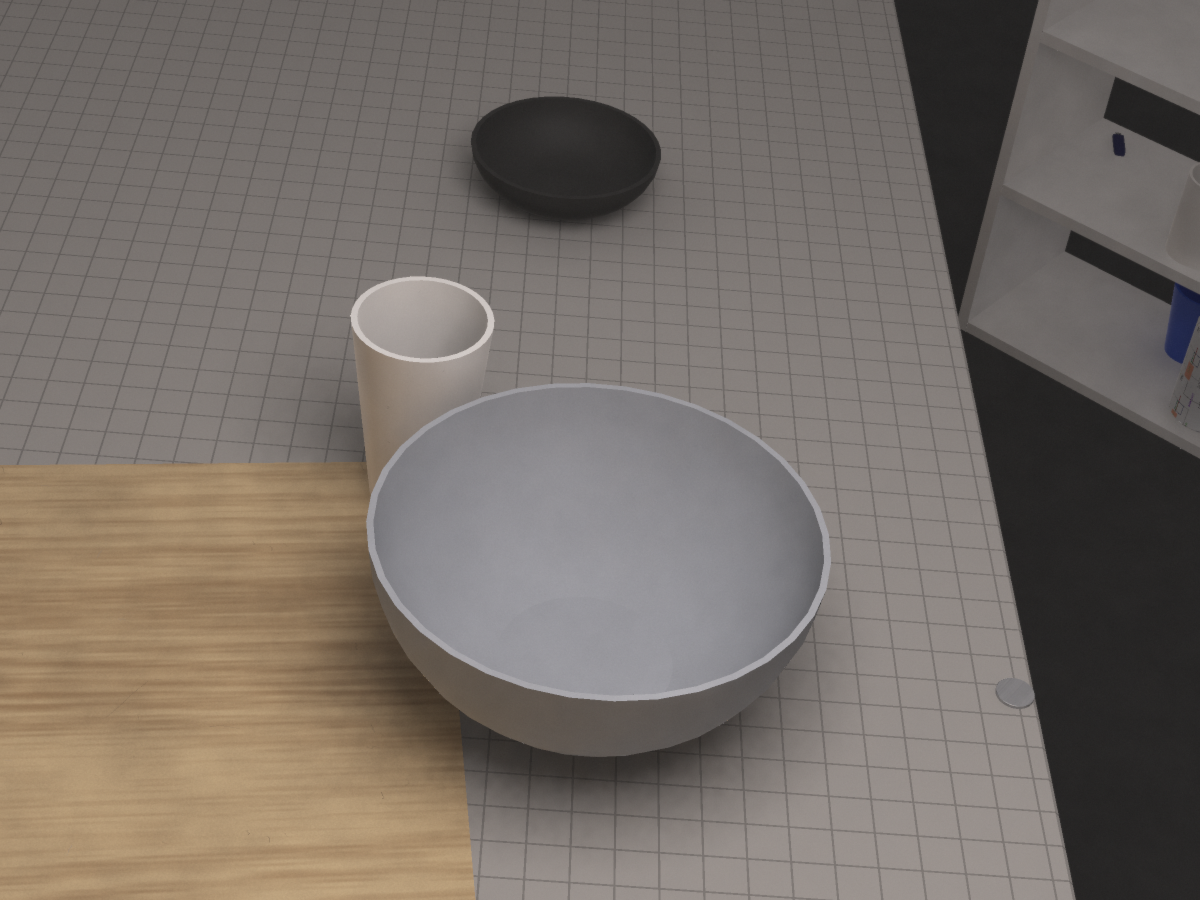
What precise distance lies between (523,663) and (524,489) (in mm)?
88

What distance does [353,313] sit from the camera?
0.933 meters

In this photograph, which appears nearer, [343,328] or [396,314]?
[396,314]

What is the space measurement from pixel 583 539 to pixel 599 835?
0.539ft

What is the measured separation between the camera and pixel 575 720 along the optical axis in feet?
2.619

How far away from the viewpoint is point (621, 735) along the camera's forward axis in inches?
31.84

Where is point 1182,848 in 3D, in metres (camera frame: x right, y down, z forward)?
(0.533, 0.365, 1.839)

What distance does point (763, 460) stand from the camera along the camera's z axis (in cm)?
91.7

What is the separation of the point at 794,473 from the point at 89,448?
14.02 inches

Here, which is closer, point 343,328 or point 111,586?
point 111,586

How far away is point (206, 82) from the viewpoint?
1278mm

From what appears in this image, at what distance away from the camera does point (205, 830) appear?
82.8 centimetres

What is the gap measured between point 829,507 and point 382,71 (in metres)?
0.475

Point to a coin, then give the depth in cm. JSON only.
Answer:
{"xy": [1015, 693], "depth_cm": 92.7}

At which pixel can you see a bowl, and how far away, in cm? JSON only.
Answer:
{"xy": [565, 156], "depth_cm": 123.9}

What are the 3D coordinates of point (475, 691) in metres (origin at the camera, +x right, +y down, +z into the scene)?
(-0.050, 0.097, 0.806)

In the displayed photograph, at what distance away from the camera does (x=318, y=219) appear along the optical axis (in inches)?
46.16

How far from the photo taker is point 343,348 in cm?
108.2

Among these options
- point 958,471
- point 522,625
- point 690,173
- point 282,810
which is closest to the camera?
point 282,810
